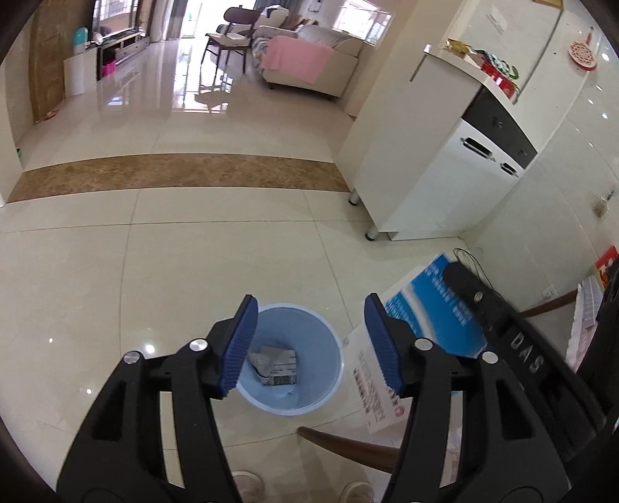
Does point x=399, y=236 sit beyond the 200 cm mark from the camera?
No.

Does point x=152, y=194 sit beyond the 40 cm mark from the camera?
Yes.

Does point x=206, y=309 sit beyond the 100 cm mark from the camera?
No.

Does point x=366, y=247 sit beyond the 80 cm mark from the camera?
Yes.

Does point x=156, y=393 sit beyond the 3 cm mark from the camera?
Yes.

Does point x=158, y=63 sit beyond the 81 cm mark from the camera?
Yes.

